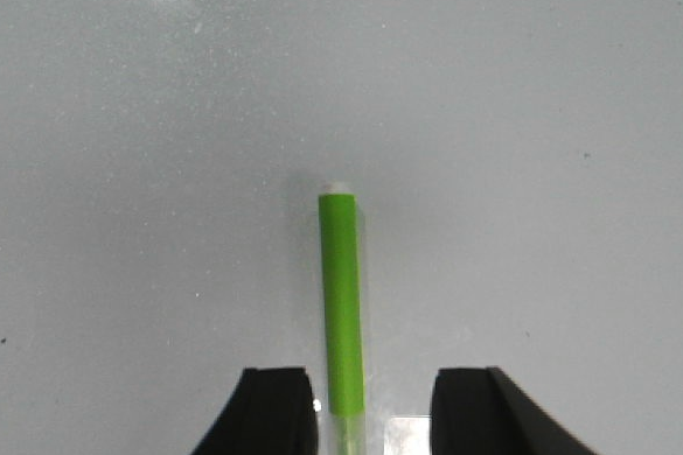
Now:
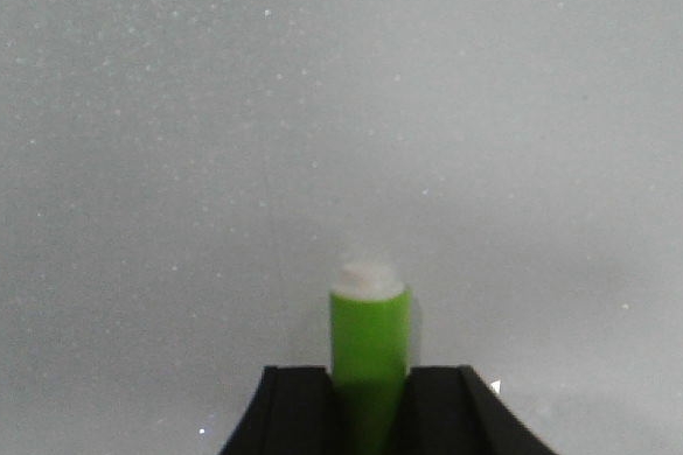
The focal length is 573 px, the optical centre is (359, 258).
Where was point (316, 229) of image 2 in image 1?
[320, 176]
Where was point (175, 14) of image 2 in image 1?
[257, 82]
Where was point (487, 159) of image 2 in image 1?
[399, 142]
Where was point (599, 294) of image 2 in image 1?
[457, 206]
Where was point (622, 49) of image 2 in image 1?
[457, 93]
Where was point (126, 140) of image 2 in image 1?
[233, 136]
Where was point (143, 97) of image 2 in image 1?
[241, 117]
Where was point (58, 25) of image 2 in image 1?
[206, 87]
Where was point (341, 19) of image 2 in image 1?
[330, 82]
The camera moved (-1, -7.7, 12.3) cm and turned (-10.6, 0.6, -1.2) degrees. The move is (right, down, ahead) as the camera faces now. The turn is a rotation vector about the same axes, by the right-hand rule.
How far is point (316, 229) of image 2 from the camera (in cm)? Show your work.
In image 1: (320, 176)
Lens distortion: small
Without the rotation = (320, 176) rotated by (10.6, -0.6, 1.2) degrees = (315, 63)
Shift in y = 63 - 229 = -166 px
Pixels from centre = 63 - 258 = -195 px
Depth = (focal length * move down - pixels from centre * move ahead) / shift = (573 * (-7.7) - (-195) * 12.3) / (-166) = (-4412.1 - (-2398.5)) / (-166) = -2013.6 / (-166) = 12.1 cm
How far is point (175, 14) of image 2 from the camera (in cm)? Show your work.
In image 1: (257, 82)
Lens distortion: small
Without the rotation = (257, 82) rotated by (10.6, -0.6, 1.2) degrees = (248, -45)
Shift in x = 248 - 175 = 73 px
Pixels from centre = 248 - 359 = -111 px
Depth = (focal length * move right - pixels from centre * move ahead) / shift = (573 * (-1) - (-111) * 12.3) / 73 = (-573 - (-1365.3)) / 73 = 792.3 / 73 = 10.9 cm
